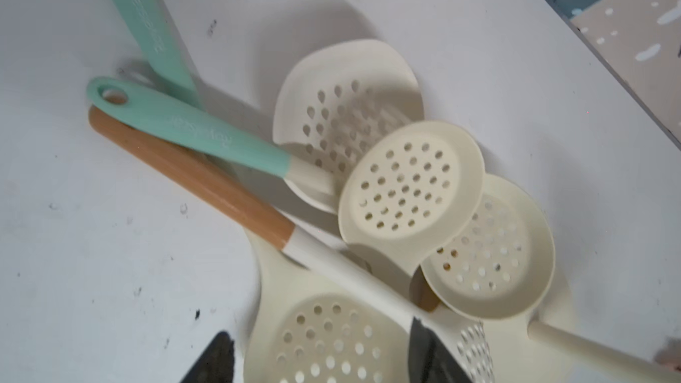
After going 4.2 centimeters forward, am I still short of the mint-handled skimmer at pixel <152, 112>? Answer yes or no. Yes
Is the mint-handled skimmer at pixel <152, 112> leftwards compared to the claw? Answer yes or no. Yes
In its own camera frame, must the tool tip rise or drop to point straight at the mint-handled skimmer at pixel <152, 112>? Up
